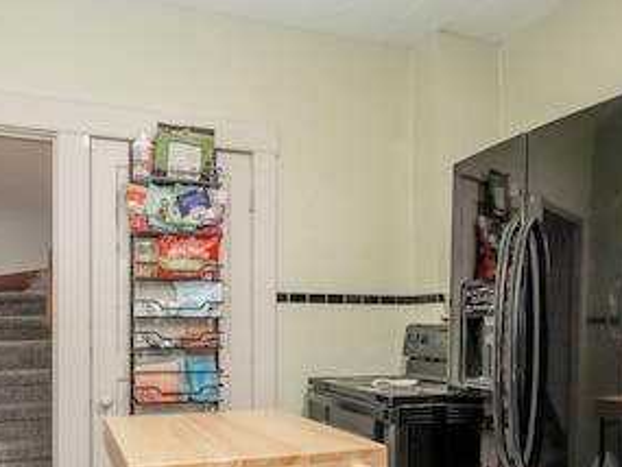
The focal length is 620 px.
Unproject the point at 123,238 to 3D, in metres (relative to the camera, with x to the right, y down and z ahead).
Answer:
(-0.88, 0.04, 2.83)

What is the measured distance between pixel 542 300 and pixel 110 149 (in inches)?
78.0

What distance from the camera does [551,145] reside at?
194 centimetres

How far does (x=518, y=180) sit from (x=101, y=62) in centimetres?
193

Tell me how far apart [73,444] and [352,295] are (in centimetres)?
158

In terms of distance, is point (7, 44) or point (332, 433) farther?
point (7, 44)

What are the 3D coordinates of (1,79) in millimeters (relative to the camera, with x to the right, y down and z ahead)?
(-1351, -650, 2698)

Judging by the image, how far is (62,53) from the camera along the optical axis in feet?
9.30

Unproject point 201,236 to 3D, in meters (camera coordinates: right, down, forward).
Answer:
(-0.52, 0.03, 2.88)

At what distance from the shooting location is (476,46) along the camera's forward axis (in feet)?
11.5

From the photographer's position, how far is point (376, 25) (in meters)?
3.34

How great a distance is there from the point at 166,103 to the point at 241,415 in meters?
1.84

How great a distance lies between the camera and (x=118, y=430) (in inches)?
54.0

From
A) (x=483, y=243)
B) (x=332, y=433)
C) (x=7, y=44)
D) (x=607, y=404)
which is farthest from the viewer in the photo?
(x=7, y=44)

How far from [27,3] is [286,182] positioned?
141 centimetres

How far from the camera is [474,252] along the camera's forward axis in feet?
7.53

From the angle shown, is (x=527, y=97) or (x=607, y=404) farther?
(x=527, y=97)

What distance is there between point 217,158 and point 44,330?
2.36 metres

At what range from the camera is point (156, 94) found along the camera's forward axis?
2.99 metres

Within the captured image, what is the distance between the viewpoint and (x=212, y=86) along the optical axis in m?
3.12

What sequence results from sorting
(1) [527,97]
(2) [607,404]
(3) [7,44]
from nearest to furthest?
(2) [607,404]
(3) [7,44]
(1) [527,97]

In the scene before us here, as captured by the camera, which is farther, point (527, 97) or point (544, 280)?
point (527, 97)

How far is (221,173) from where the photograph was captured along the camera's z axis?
10.1 feet
